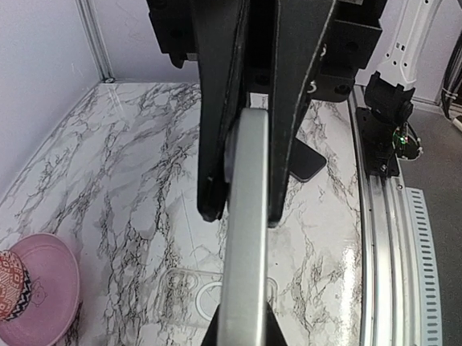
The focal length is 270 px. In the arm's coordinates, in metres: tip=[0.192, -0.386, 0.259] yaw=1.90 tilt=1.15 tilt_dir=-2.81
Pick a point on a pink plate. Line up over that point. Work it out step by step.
Pink plate: pixel (49, 262)
Going straight down, the gripper lands at: (243, 314)
Offset right in the picture ~ -0.317 m
Offset up in the picture ~ 0.104 m
Picture right, in the arm's axes = (cos(yaw), sin(yaw)) = (cos(1.90), sin(1.90)) = (-0.323, 0.946)
Picture up, in the arm's axes = (-sin(yaw), cos(yaw)) = (-0.946, -0.323)
Move = offset right * picture right + offset up * picture up = -0.317 * (-0.323, 0.946) + 0.104 * (-0.946, -0.323) = (0.004, -0.333) m
Goal = tip + move = (0.192, -0.386) + (0.004, -0.333) = (0.196, -0.719) m
Length of the move = sqrt(0.004**2 + (-0.333)**2) = 0.333 m
Lined up already (within 0.02 m)? 0.333 >= 0.02, so no
